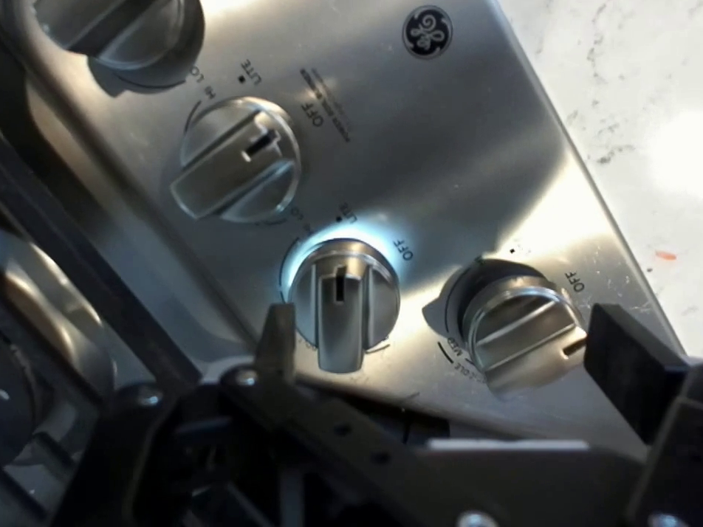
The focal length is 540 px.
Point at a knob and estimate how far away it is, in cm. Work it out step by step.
Position in the image: (342, 293)
Endpoints: (308, 341), (382, 255)
Size in the image = sqrt((382 - 308)^2 + (341 - 255)^2) = 113 px
Physical size ≈ 4.2 cm
Depth = focal length * physical size / size in the image = 540 * 4.2 / 113 = 20.1 cm
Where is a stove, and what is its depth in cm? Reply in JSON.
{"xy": [420, 232], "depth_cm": 21.2}
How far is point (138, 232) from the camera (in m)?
0.260
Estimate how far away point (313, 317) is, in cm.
19.6
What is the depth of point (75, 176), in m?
0.257
